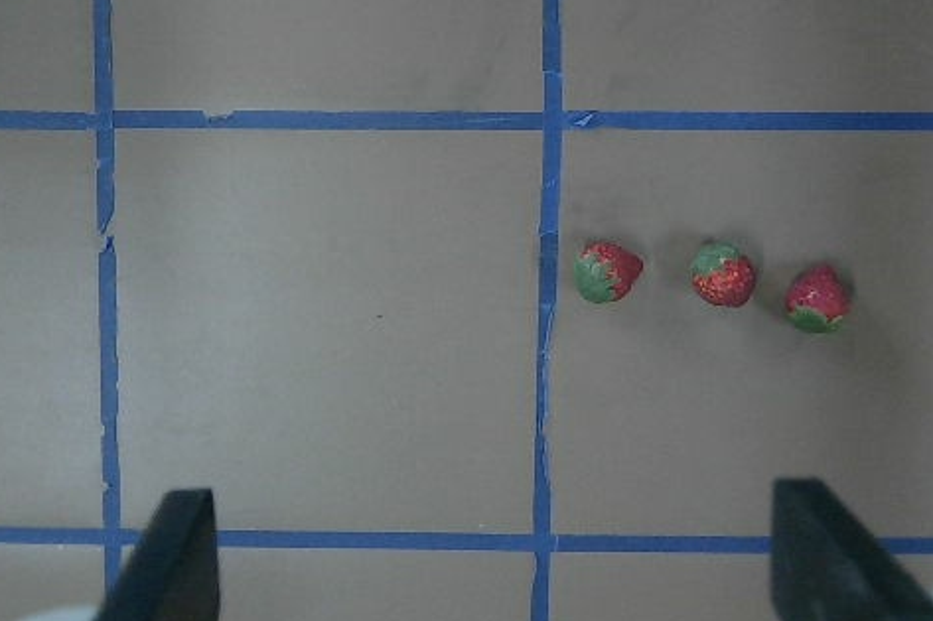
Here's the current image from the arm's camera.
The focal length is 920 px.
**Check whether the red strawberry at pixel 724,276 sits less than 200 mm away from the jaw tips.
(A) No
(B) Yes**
A

